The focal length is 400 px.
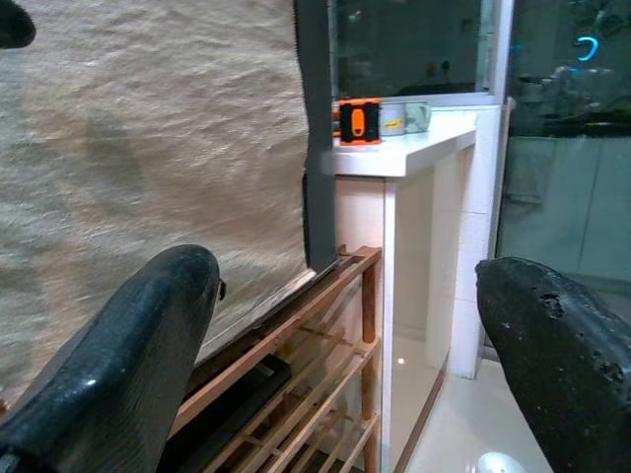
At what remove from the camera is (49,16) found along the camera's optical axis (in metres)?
0.232

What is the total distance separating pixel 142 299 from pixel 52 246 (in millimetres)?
225

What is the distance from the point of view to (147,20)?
278 millimetres

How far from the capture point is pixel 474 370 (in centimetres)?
107.6

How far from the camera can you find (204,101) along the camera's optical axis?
1.068 feet

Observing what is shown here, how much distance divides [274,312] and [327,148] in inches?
8.68

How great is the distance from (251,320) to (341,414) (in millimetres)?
372

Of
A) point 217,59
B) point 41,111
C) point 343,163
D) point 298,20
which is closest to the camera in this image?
point 41,111

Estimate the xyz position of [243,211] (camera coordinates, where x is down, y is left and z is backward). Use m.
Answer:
(-0.020, 0.071, -0.384)

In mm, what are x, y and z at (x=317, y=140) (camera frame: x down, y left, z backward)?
(-113, -2, -491)

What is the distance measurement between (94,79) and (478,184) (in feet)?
2.963

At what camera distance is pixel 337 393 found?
61.4cm

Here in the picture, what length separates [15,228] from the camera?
9.08 inches

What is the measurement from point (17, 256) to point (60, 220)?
0.031 meters

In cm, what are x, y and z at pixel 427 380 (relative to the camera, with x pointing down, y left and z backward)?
(35.2, -26.2, -93.7)

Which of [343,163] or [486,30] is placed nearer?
[343,163]

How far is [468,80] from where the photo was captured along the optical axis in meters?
0.990

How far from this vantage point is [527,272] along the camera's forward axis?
8.1 centimetres

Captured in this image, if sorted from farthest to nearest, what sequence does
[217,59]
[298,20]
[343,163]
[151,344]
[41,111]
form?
1. [343,163]
2. [298,20]
3. [217,59]
4. [41,111]
5. [151,344]

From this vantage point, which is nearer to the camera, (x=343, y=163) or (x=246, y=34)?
(x=246, y=34)

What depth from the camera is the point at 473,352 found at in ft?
3.470

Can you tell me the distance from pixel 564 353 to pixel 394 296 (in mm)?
640

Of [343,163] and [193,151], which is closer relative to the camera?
[193,151]
